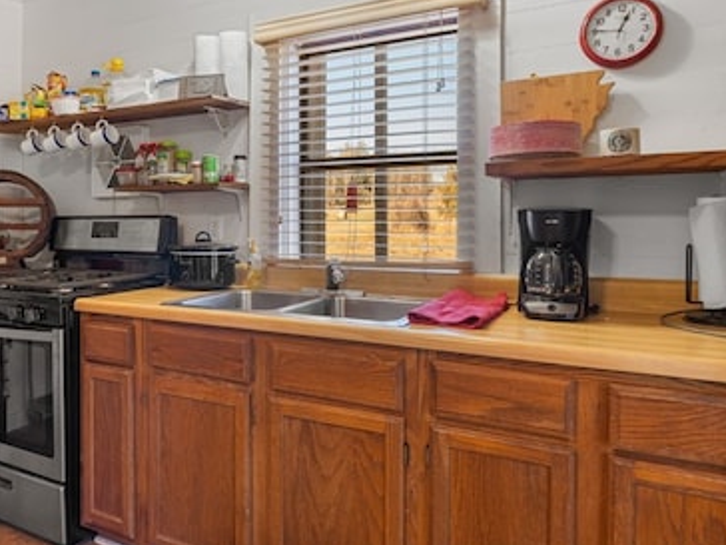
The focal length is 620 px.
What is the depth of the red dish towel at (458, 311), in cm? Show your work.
Edges: (417, 306), (505, 312)
True size ≈ 24.8 cm
Size in pixels = √((505 - 417)² + (312 - 306)²) = 88 px
Depth = focal length × true size / size in pixels = 620 × 24.8 / 88 = 174.7 cm
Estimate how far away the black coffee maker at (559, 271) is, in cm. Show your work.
Edges: (555, 208), (555, 321)
True size ≈ 32.8 cm
Size in pixels = 321 - 208 = 113 px
Depth = focal length × true size / size in pixels = 620 × 32.8 / 113 = 180.0 cm
